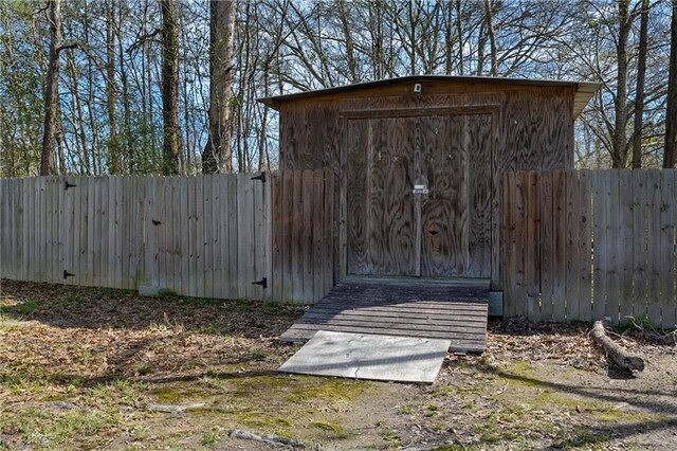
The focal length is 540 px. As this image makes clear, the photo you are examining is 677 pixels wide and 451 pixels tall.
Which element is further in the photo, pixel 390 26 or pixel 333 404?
pixel 390 26

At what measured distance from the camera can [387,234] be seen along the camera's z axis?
23.8 feet

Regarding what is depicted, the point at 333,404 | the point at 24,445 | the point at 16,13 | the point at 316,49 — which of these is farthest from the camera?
the point at 316,49

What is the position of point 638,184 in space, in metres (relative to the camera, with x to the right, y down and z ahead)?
(3.41, -0.46, 6.19)

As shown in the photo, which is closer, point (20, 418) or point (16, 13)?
point (20, 418)

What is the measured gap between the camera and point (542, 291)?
6555mm

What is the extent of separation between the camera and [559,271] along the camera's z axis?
646 cm

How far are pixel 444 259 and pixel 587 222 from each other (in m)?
1.75

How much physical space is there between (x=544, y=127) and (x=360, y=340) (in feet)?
11.7

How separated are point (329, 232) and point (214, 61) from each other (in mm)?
5107

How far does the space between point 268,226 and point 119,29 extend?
968 centimetres

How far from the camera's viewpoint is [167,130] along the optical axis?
11.4 meters

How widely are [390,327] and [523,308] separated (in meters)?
1.97

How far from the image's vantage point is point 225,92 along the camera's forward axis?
10477 mm

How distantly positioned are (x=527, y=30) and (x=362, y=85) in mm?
11236

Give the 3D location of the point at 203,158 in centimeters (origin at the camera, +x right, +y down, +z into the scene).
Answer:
(-273, -136, 1104)

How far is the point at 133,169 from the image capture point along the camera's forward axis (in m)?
12.6

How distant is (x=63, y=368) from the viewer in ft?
15.2

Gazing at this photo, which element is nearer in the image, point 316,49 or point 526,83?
point 526,83

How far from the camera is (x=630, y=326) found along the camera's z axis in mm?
6168

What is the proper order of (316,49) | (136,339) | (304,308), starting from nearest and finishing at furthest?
(136,339), (304,308), (316,49)

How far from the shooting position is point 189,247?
8102 mm

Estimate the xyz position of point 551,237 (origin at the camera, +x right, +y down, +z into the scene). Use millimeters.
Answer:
(2547, 145, 6508)
